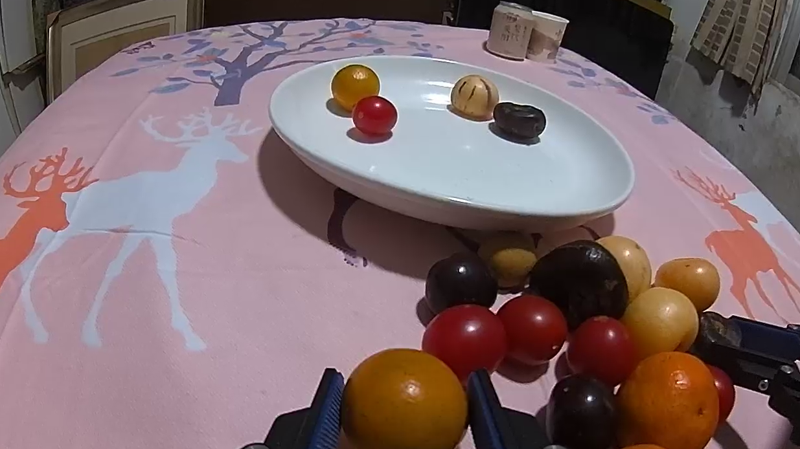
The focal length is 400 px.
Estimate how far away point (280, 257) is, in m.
0.19
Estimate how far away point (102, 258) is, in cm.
16.4
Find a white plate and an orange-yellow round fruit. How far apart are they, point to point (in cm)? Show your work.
White plate: pixel (444, 170), depth ~ 24.4 cm
Orange-yellow round fruit: pixel (404, 404), depth ~ 10.2 cm
Offset in the image plane ~ 10.6 cm
Depth offset = 24.4 - 10.2 = 14.2 cm
Distance = sqrt(offset in the image plane**2 + depth offset**2) = sqrt(10.6**2 + 14.2**2) = 17.7 cm
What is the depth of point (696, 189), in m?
0.33
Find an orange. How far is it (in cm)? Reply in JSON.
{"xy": [667, 404], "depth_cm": 11.4}
